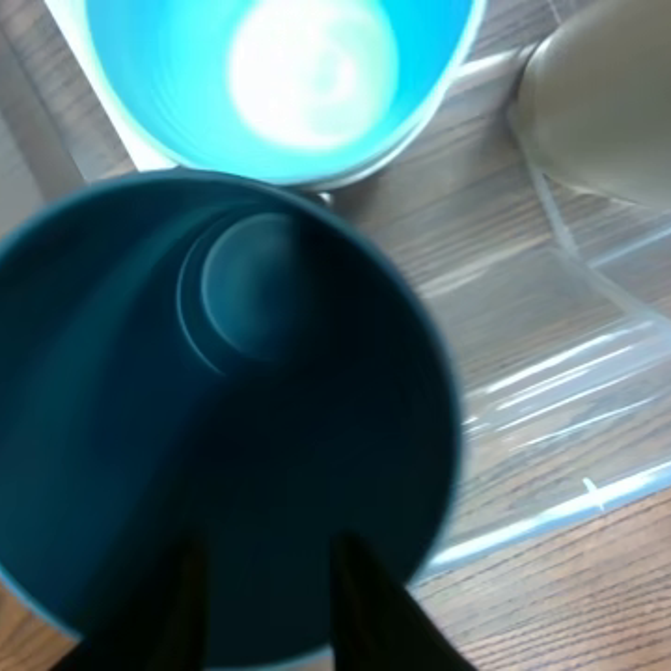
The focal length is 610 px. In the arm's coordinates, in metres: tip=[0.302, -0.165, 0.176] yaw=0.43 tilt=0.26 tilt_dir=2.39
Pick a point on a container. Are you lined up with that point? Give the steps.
Container: pixel (657, 328)
Spot straight below the gripper: (311, 325)
Gap right in the picture ~ 0.148 m
Gap up in the picture ~ 0.005 m
Picture right, in the arm's axes = (cos(yaw), sin(yaw)) = (cos(0.43), sin(0.43)) = (0.909, 0.417)
Picture up, in the arm's axes = (-sin(yaw), cos(yaw)) = (-0.417, 0.909)
Move = gap right * picture right + gap up * picture up = 0.148 * (0.909, 0.417) + 0.005 * (-0.417, 0.909) = (0.132, 0.066) m
Goal = tip + move = (0.302, -0.165) + (0.132, 0.066) = (0.434, -0.099) m
Length of the move = sqrt(0.132**2 + 0.066**2) = 0.148 m
Lined up (within 0.02 m)? 0.148 >= 0.02, so no
